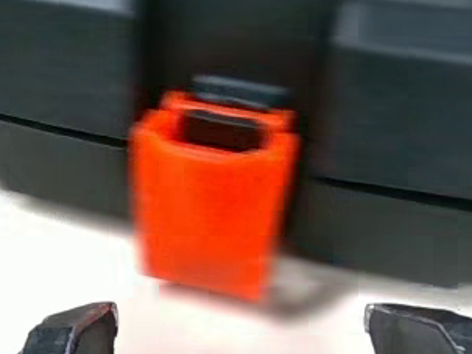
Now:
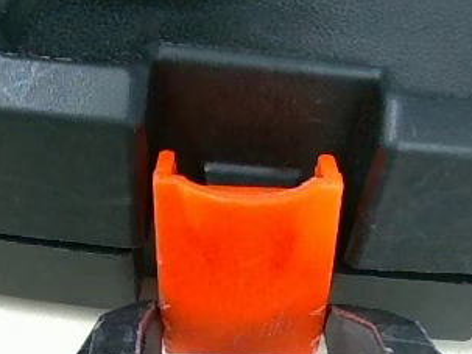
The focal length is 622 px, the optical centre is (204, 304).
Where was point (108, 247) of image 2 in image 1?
[113, 139]
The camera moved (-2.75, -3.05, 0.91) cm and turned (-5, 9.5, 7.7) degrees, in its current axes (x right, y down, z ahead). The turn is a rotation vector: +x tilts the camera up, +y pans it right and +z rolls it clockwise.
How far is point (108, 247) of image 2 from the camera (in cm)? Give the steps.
Match in image 1: (113, 139)
Lens distortion: small
With the camera's turn undone = (113, 139) rotated by (5, -9.5, -7.7) degrees = (-27, 93)
Disparity in y = 93 − 247 = -154 px
Pixels from centre = 93 − 304 = -211 px
Depth = (focal length × move down − pixels from centre × move ahead) / disparity = (622 × (-3.05) − (-211) × 0.91) / (-154) = (-1897.1 − (-192.01)) / (-154) = -1705.09 / (-154) = 11.1 cm
